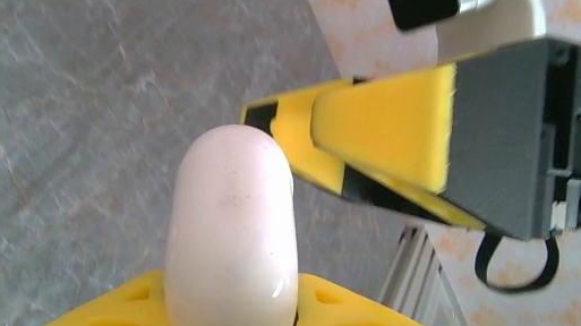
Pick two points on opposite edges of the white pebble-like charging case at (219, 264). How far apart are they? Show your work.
Real size: about 2.0 cm
Edges: (165, 264), (297, 264)
Size in the image = 297 - 165 = 132 px
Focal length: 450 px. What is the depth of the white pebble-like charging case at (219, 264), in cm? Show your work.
Depth = focal length * real size / size in the image = 450 * 2.0 / 132 = 6.8 cm
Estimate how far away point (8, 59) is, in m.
0.268
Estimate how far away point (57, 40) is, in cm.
29.7
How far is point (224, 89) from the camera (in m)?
0.420
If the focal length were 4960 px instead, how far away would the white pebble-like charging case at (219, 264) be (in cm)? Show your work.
Depth = focal length * real size / size in the image = 4960 * 2.0 / 132 = 75.2 cm
